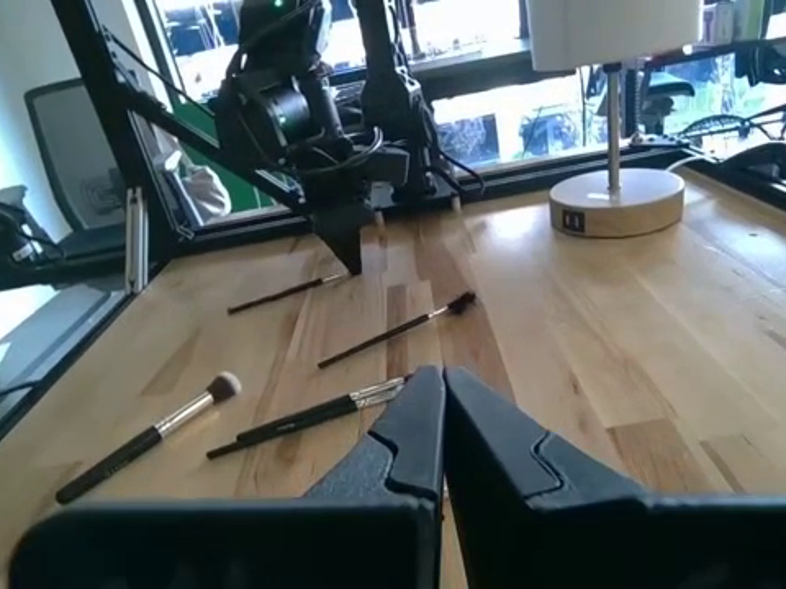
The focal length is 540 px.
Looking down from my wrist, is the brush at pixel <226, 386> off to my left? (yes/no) yes
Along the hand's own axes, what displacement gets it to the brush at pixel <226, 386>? left by 14.3 cm, down by 15.5 cm and forward by 26.6 cm
